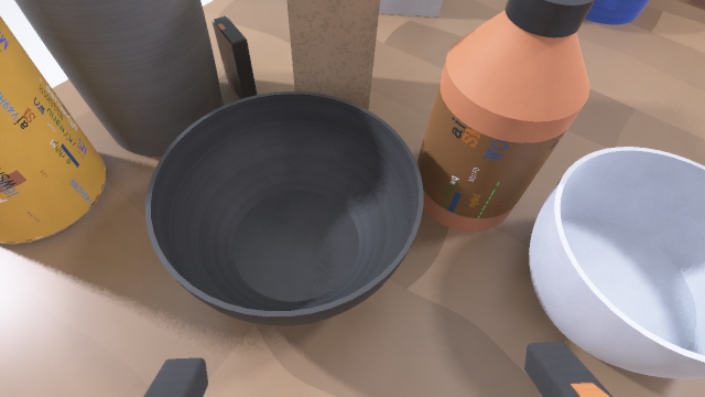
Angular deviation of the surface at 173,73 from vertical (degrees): 2
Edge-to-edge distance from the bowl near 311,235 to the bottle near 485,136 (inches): 0.7
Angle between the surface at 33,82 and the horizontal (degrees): 90
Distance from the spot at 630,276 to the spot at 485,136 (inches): 4.9
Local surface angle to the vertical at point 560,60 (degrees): 37
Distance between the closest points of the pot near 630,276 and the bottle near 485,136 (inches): 0.4
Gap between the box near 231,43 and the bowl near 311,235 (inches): 2.3
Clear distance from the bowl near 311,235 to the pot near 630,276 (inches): 2.3
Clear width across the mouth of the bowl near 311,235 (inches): 4.7
